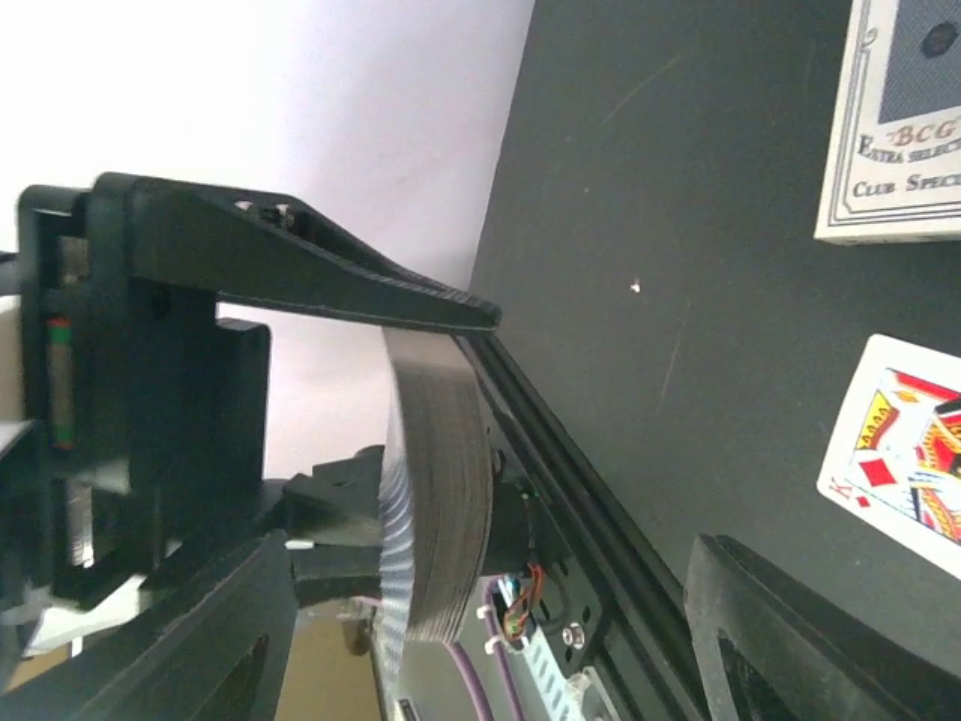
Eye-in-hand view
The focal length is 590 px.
**Question:** Must the jaws be moved left so they line up with the card near (892,461)?
**Answer:** No.

**Question:** Tool tip moves 4 cm along its heading. Still short of the card near (892,461) afterwards?
**Answer:** Yes.

